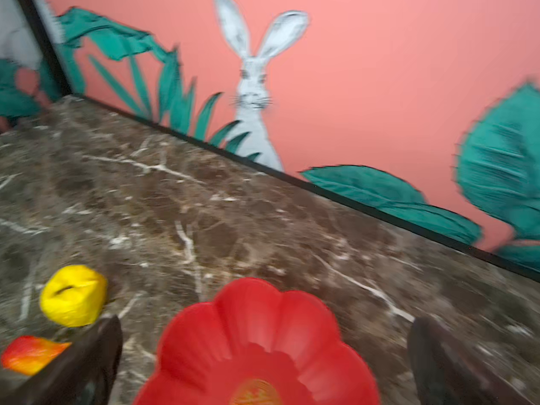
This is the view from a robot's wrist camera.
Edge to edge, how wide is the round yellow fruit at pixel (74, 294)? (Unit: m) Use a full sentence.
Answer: The round yellow fruit at pixel (74, 294) has a width of 0.073 m.
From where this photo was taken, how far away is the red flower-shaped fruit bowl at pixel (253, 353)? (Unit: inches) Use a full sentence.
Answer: The depth of the red flower-shaped fruit bowl at pixel (253, 353) is 14.5 in.
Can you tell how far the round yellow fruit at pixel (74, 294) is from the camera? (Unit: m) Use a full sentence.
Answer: From the viewpoint of this photo, the round yellow fruit at pixel (74, 294) is 0.361 m away.
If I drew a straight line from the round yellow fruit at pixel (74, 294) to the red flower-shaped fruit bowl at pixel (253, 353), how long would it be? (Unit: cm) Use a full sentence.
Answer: The distance separating the round yellow fruit at pixel (74, 294) and the red flower-shaped fruit bowl at pixel (253, 353) is roughly 23.5 cm.
